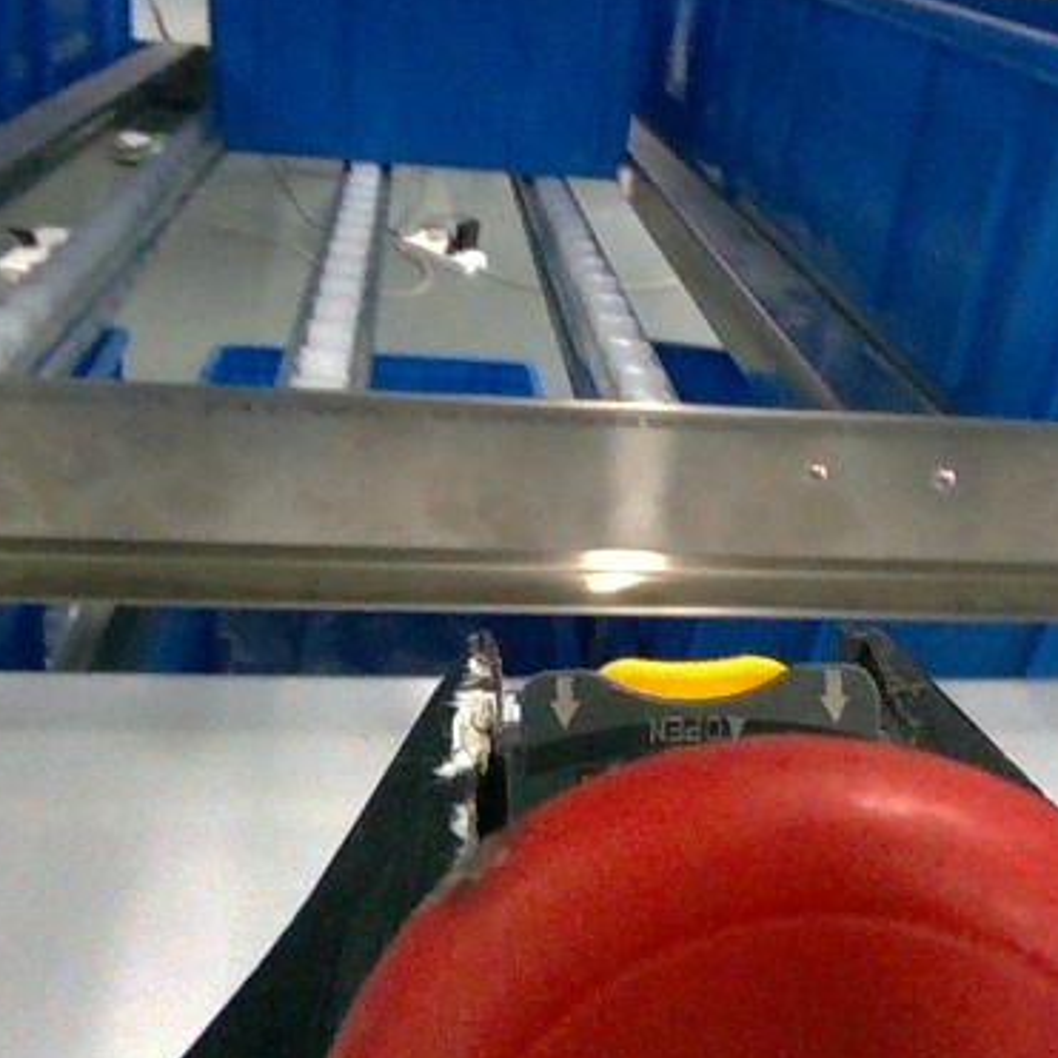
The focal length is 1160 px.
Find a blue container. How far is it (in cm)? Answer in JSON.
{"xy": [366, 44], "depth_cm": 85.9}
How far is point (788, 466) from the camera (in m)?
0.47
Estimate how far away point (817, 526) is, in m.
0.49
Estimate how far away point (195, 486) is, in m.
0.45
